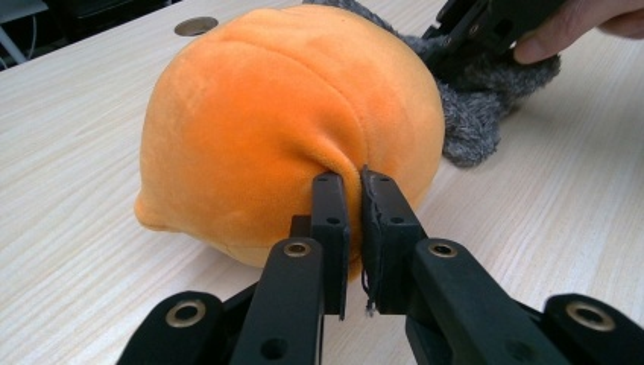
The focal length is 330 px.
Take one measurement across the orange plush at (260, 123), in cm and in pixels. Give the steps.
Actual size: about 11.3 cm
Opposite edges: (155, 85), (429, 186)
Size in the image = sqrt((429 - 155)^2 + (186 - 85)^2) = 292 px
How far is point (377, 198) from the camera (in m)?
0.088
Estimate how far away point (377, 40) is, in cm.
11.2
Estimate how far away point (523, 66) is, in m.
0.191
